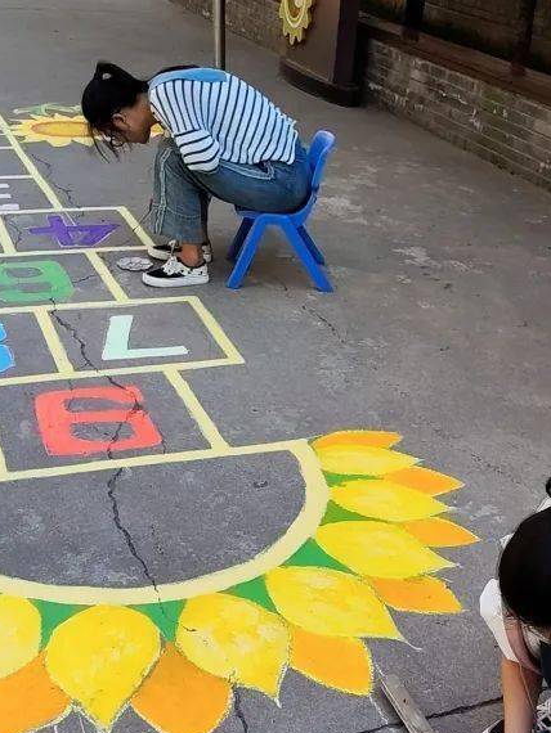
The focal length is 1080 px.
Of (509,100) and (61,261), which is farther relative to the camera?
(509,100)

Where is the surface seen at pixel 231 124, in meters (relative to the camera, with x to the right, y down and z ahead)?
(-0.17, -0.90, 4.21)

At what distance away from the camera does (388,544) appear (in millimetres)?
2825

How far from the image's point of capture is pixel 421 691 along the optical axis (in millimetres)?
2324

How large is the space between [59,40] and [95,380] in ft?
20.7

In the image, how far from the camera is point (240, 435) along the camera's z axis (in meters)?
3.32

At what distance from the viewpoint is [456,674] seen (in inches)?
93.8

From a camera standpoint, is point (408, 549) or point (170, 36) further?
point (170, 36)

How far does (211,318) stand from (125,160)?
2116 mm

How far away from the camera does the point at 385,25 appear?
813cm

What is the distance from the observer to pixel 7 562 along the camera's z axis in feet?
8.58

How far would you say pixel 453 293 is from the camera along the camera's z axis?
15.2ft

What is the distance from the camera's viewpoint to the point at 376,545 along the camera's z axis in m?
2.81

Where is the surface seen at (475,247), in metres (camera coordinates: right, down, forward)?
(0.95, -0.55, 5.21)

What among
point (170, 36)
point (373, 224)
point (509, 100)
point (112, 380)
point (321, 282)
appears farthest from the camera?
point (170, 36)

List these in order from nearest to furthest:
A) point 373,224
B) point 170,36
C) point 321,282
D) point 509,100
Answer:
1. point 321,282
2. point 373,224
3. point 509,100
4. point 170,36

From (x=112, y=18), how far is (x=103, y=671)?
29.8ft

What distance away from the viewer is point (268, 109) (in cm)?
432

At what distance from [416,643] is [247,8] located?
8633mm

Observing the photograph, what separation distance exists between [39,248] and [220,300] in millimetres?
914

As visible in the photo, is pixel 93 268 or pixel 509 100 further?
pixel 509 100

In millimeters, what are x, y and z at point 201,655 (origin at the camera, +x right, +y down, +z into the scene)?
(-167, 648, 2356)

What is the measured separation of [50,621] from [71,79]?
20.0 ft
